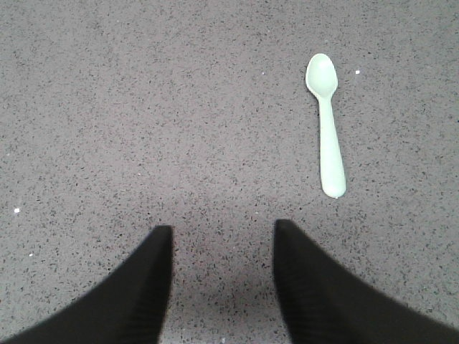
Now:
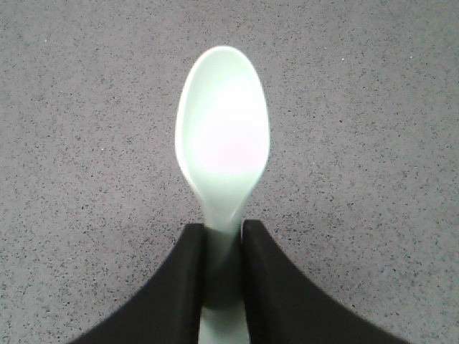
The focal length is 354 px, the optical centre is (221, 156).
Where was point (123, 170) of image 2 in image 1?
[182, 104]
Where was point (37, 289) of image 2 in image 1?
[88, 218]
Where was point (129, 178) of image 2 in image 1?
[188, 114]
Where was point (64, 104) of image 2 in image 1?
[121, 34]
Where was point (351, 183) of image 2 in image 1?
[441, 134]
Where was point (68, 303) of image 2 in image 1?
[121, 235]
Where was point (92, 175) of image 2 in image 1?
[148, 108]
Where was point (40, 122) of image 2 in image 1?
[95, 51]
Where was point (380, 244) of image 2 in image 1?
out of view
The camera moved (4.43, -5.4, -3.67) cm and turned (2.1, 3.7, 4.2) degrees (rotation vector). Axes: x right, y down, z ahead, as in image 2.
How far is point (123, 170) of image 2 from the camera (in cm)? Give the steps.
Same point in image 1: (182, 104)
Lens distortion: small
Without the rotation = (182, 104) rotated by (-2.1, -3.7, -4.2) degrees = (156, 121)
Parallax in y = 121 − 170 = -49 px
Pixels from centre = 121 − 156 = -35 px
Depth = (focal length × move down − pixels from centre × move ahead) / parallax = (354 × (-5.4) − (-35) × (-3.67)) / (-49) = (-1911.6 − 128.45) / (-49) = -2040.05 / (-49) = 41.6 cm
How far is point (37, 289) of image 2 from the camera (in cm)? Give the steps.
Same point in image 1: (88, 218)
Lens distortion: small
Without the rotation = (88, 218) rotated by (-2.1, -3.7, -4.2) degrees = (66, 244)
Parallax in y = 244 − 289 = -45 px
Pixels from centre = 244 − 156 = 88 px
Depth = (focal length × move down − pixels from centre × move ahead) / parallax = (354 × (-5.4) − 88 × (-3.67)) / (-45) = (-1911.6 − (-322.96)) / (-45) = -1588.64 / (-45) = 35.3 cm
